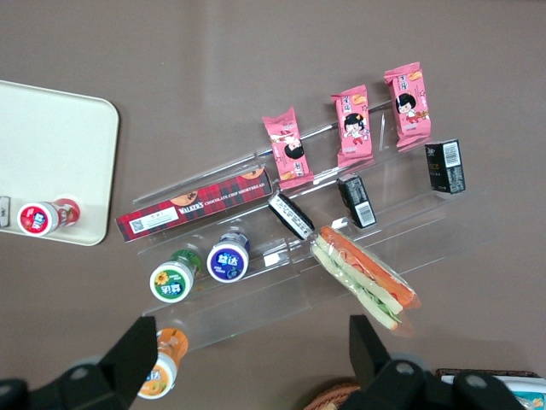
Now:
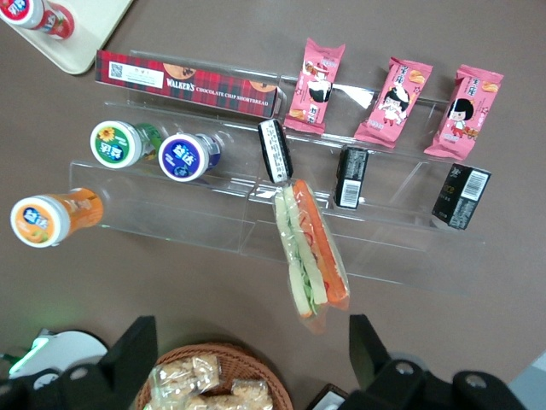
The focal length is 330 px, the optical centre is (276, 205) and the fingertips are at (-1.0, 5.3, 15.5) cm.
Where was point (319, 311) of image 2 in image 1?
[401, 318]
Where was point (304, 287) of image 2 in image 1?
[378, 306]
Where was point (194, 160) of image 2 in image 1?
[237, 259]
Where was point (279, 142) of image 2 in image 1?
[290, 208]
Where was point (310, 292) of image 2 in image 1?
[385, 308]
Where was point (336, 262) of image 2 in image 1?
[389, 273]
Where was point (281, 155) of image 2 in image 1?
[297, 216]
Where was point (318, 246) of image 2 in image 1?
[369, 269]
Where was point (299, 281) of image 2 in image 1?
[372, 304]
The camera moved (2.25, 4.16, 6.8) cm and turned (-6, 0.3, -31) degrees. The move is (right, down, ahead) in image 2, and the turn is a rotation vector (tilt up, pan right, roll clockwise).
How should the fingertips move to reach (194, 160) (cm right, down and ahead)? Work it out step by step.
In image 1: (237, 259)
Lens distortion: small
Corrected for the turn = (237, 259) rotated by (6, -0.3, 31) degrees = (223, 198)
Parallax in y = 198 - 160 = 38 px
Pixels from centre = 198 - 205 = -7 px
Depth = (focal length * move down - pixels from centre * move ahead) / parallax = (330 * 4.16 - (-7) * 6.8) / 38 = (1372.8 - (-47.6)) / 38 = 1420.4 / 38 = 37.4 cm
Right of the camera = (x - centre x) * depth / focal length = (194 - 276) * 37.4 / 330 = -9.3 cm
Down from the camera = (y - centre y) * depth / focal length = (160 - 205) * 37.4 / 330 = -5.1 cm
From the fingertips = (right, down, depth) - fingertips = (-9.3, -5.1, 37.4) - (-1.0, 5.3, 15.5) = (-8.3, -10.4, 21.9) cm
Would the fingertips close on that exact spot? no
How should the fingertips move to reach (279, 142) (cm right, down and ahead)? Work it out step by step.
In image 1: (290, 208)
Lens distortion: small
Corrected for the turn = (290, 208) rotated by (6, -0.3, 31) degrees = (294, 181)
Parallax in y = 181 - 142 = 39 px
Pixels from centre = 181 - 205 = -24 px
Depth = (focal length * move down - pixels from centre * move ahead) / parallax = (330 * 4.16 - (-24) * 6.8) / 39 = (1372.8 - (-163.2)) / 39 = 1536 / 39 = 39.4 cm
Right of the camera = (x - centre x) * depth / focal length = (279 - 276) * 39.4 / 330 = 0.4 cm
Down from the camera = (y - centre y) * depth / focal length = (142 - 205) * 39.4 / 330 = -7.5 cm
From the fingertips = (right, down, depth) - fingertips = (0.4, -7.5, 39.4) - (-1.0, 5.3, 15.5) = (1.4, -12.8, 23.9) cm
Would the fingertips close on that exact spot? no
